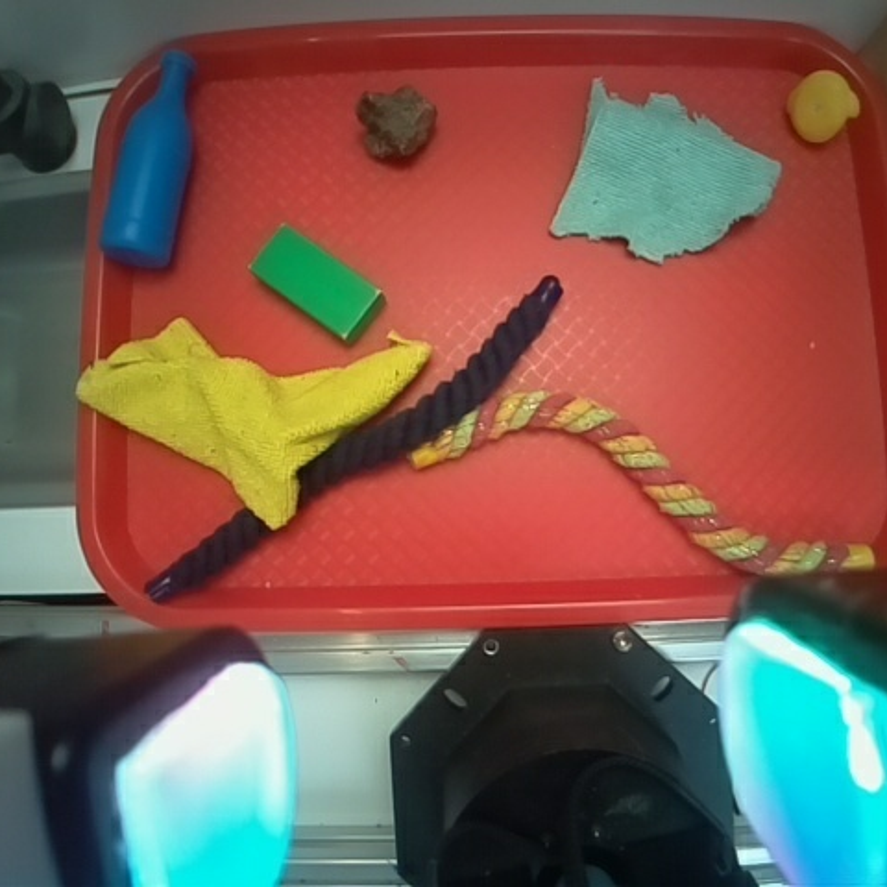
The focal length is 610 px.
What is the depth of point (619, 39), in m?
0.309
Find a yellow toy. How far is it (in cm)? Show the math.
Position in the image: (825, 106)
Edge pixels: (794, 130), (847, 81)
Size in the image = √((847 - 794)² + (130 - 81)²) = 72 px
Actual size ≈ 3.7 cm
Distance from the camera = focal length × actual size / size in the image = 610 × 3.7 / 72 = 31.3 cm
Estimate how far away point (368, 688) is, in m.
0.300
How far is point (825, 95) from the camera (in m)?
0.305
